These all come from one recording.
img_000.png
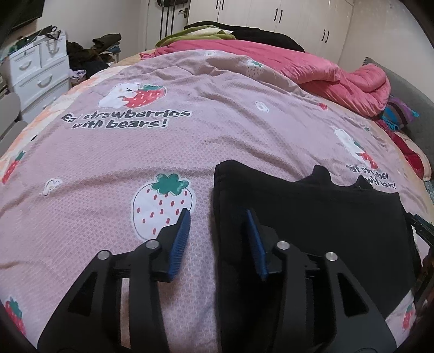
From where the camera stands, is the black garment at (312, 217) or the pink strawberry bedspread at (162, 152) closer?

The black garment.

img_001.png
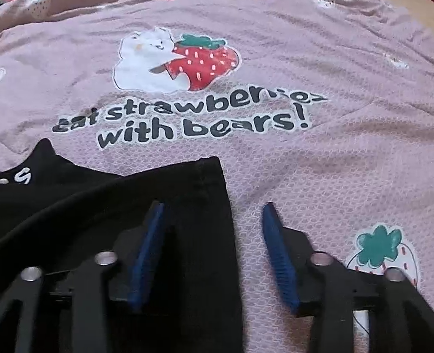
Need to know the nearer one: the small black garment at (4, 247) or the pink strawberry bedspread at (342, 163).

The small black garment.

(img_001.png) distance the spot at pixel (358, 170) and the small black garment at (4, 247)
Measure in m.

0.239m.

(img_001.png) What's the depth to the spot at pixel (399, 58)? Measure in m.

0.248m.

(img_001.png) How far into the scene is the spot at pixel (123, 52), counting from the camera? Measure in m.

0.282m.

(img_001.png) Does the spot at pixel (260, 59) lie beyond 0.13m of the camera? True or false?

True.

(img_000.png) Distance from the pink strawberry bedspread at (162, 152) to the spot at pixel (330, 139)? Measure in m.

0.367m.

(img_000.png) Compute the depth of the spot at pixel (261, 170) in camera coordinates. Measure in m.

0.205m.

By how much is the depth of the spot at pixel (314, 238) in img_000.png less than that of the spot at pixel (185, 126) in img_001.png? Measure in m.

0.067m.

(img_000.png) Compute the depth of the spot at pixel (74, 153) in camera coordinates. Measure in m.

0.167m.

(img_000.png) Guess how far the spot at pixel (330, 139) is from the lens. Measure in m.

0.327m.

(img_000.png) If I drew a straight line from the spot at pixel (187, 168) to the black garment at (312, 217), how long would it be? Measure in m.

0.147m.

